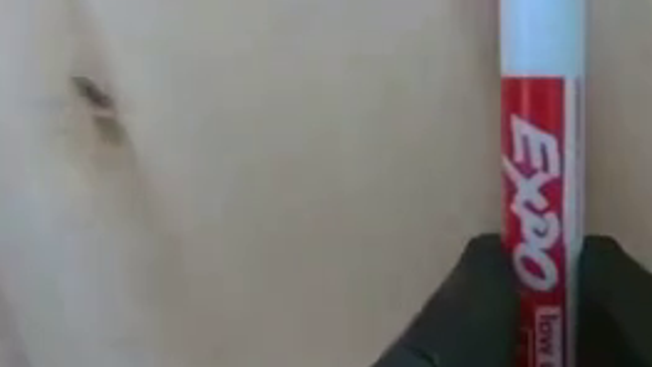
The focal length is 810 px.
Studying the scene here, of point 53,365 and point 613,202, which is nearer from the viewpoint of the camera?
point 613,202

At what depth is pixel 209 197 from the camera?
4.47 inches

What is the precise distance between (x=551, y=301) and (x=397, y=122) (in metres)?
0.030

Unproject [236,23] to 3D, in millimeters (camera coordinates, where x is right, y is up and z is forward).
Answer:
(-12, 21, 110)

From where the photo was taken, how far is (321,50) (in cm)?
10.8

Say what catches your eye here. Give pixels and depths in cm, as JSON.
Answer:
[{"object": "red marker", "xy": [539, 50], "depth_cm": 9.3}]

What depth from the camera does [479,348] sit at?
0.241 ft

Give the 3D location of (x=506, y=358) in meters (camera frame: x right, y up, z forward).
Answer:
(0.017, -0.016, 0.073)

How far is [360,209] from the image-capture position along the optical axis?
10.9 centimetres

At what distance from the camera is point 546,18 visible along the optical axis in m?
0.092

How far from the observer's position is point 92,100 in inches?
4.56

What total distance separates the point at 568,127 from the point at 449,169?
0.059 ft

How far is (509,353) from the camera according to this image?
75 mm

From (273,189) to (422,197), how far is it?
0.066 feet

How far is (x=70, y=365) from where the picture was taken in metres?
0.121

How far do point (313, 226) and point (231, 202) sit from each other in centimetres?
1.2
